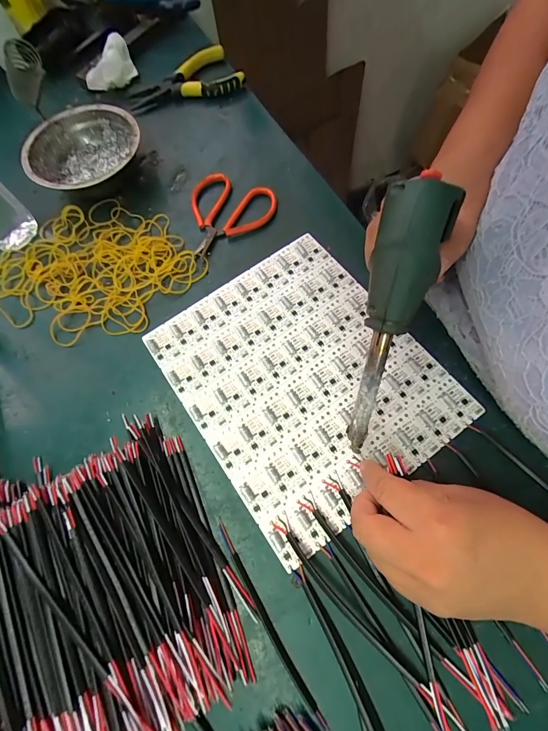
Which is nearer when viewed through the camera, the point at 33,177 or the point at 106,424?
the point at 106,424

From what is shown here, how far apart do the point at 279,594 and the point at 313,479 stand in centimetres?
8.3

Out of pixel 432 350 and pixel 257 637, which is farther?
pixel 432 350

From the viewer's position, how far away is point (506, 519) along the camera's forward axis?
0.173 meters

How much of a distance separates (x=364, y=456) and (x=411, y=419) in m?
0.051

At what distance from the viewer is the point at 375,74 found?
2.406ft

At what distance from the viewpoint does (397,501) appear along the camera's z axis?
188 mm

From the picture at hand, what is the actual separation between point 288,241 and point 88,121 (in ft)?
0.895

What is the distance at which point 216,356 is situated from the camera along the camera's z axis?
29.4 centimetres

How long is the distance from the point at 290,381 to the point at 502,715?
0.253 m

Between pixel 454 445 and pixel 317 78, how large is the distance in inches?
34.86

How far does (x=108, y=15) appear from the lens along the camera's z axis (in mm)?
416

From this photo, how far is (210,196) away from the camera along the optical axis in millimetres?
363

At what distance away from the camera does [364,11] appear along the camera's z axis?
60.0 cm

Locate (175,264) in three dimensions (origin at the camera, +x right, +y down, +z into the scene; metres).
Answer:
(-0.101, -0.103, 0.322)

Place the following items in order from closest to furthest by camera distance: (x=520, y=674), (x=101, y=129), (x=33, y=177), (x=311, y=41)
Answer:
(x=520, y=674) → (x=33, y=177) → (x=101, y=129) → (x=311, y=41)

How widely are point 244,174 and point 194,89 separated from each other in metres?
0.130

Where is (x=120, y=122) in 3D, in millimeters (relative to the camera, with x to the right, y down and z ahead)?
(-172, -272, 354)

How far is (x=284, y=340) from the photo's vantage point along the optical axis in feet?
0.968

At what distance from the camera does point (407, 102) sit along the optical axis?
87.4cm

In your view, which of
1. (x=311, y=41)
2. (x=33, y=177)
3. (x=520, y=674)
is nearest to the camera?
(x=520, y=674)

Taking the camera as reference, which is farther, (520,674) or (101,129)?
(101,129)

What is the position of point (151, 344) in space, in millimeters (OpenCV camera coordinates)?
(-115, -20, 297)
